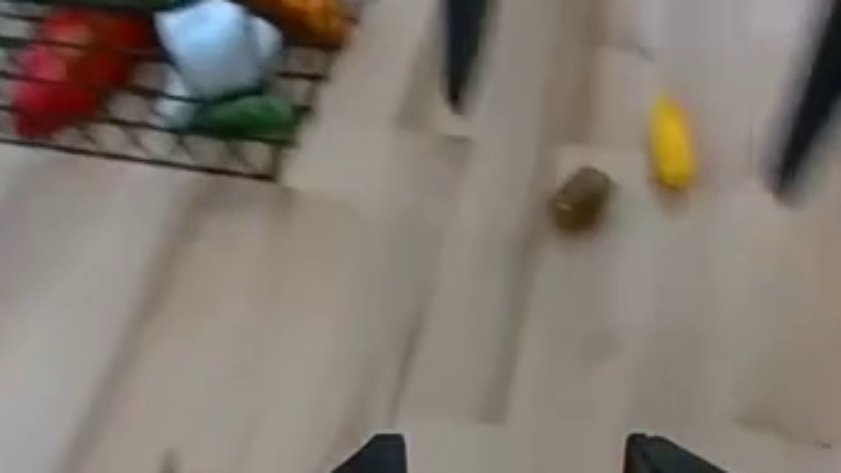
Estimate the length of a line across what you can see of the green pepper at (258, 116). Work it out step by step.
Real size ≈ 5.1 cm
Edges: (198, 112), (298, 119)
Apparent size = √((298 − 198)² + (119 − 112)²) = 100 px
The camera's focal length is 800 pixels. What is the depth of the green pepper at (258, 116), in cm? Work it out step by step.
Distance from the camera = focal length × real size / apparent size = 800 × 5.1 / 100 = 40.8 cm
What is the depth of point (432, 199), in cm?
37.9
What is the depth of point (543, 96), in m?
0.410
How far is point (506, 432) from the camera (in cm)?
30.8
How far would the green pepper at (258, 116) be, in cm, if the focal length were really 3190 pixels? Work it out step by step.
Distance from the camera = focal length × real size / apparent size = 3190 × 5.1 / 100 = 162.7 cm
